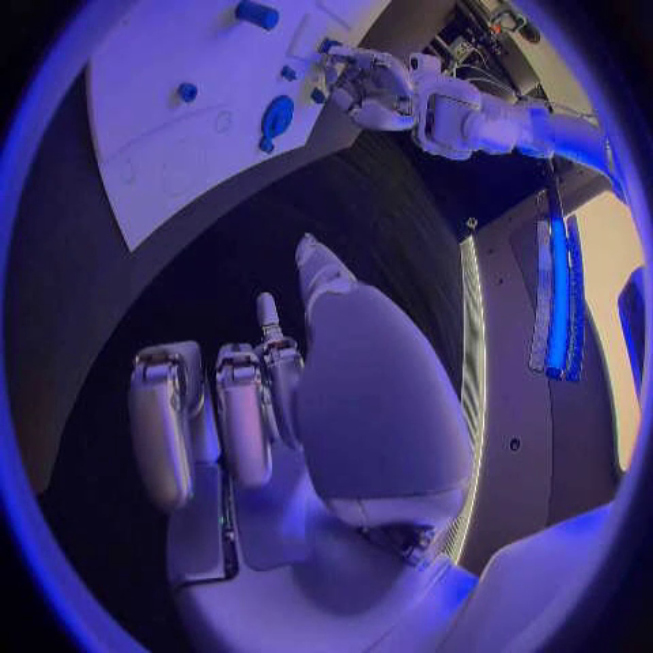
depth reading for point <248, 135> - 20.3 centimetres
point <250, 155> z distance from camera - 24.6 centimetres
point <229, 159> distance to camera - 21.0 centimetres
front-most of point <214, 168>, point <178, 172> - Point <178, 172>
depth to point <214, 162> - 18.8 centimetres
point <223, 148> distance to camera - 18.4 centimetres
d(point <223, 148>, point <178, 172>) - 7.0 centimetres
